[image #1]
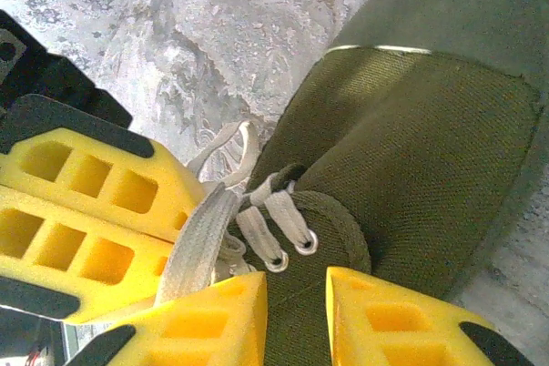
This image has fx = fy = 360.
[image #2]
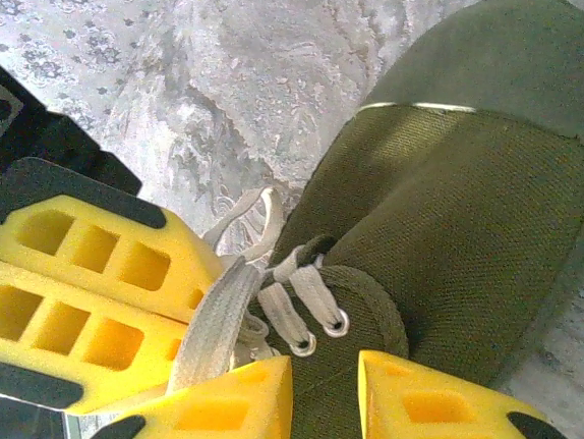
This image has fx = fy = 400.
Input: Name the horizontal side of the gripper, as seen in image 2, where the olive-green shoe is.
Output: right
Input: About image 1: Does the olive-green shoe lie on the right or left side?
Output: right
